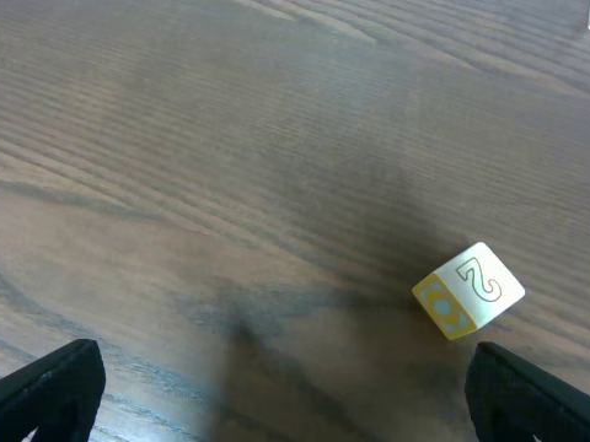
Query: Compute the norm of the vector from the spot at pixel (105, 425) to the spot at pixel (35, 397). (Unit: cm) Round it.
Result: Around 12cm, point to point.
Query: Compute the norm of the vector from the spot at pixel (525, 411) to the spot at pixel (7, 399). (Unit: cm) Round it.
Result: Around 9cm, point to point.
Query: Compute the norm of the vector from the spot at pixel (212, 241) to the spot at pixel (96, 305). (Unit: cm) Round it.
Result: Around 6cm, point to point.
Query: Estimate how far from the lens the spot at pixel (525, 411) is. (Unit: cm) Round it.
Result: Close to 8cm.
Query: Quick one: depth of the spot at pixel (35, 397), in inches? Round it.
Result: About 3in.
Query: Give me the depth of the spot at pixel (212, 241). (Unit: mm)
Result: Maybe 208mm.
